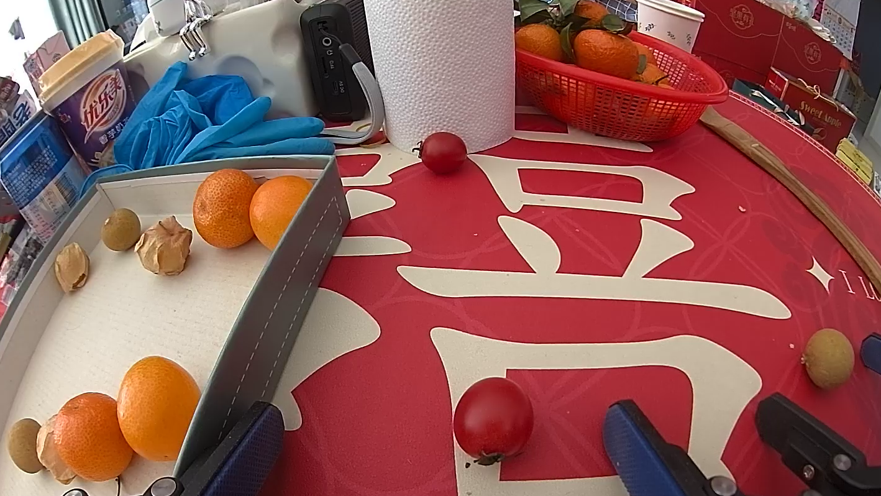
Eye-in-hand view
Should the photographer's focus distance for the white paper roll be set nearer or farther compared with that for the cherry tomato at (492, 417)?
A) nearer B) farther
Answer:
B
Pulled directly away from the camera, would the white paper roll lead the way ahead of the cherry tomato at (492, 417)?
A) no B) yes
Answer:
B
